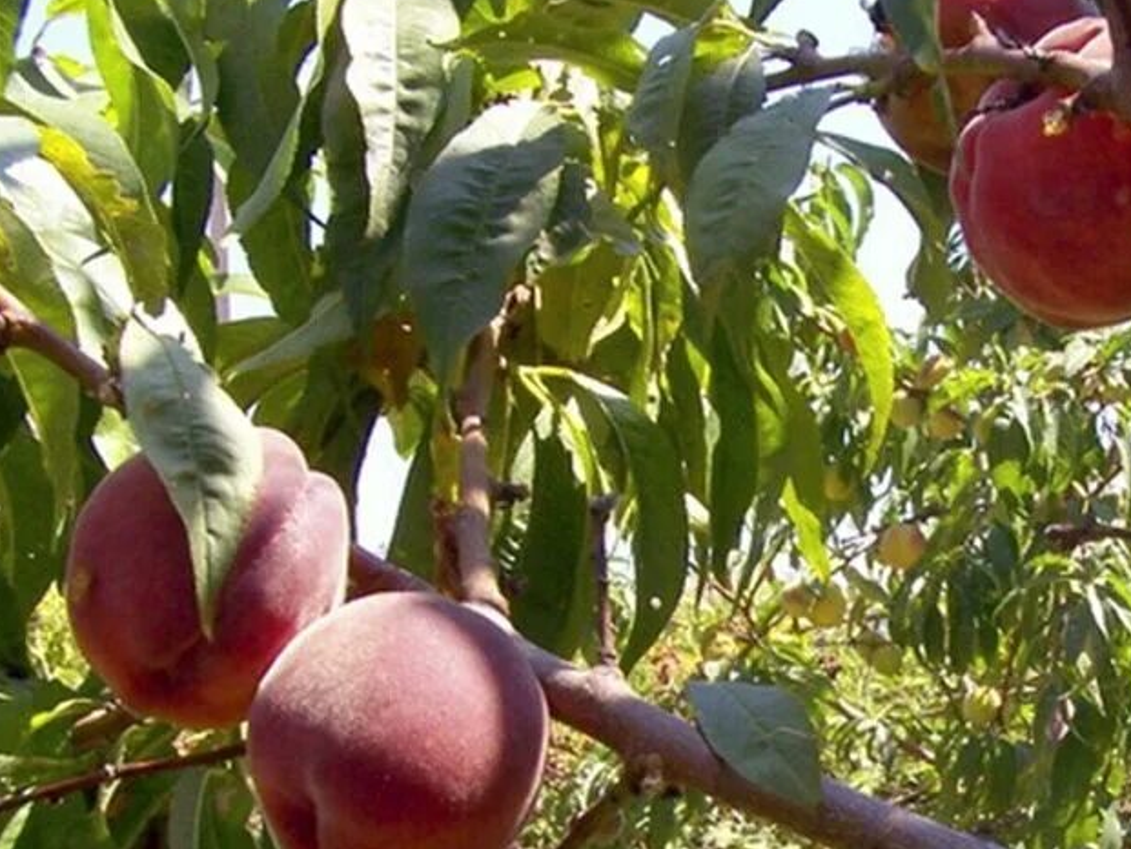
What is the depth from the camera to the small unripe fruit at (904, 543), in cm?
367.0
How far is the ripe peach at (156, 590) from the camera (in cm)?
97.3
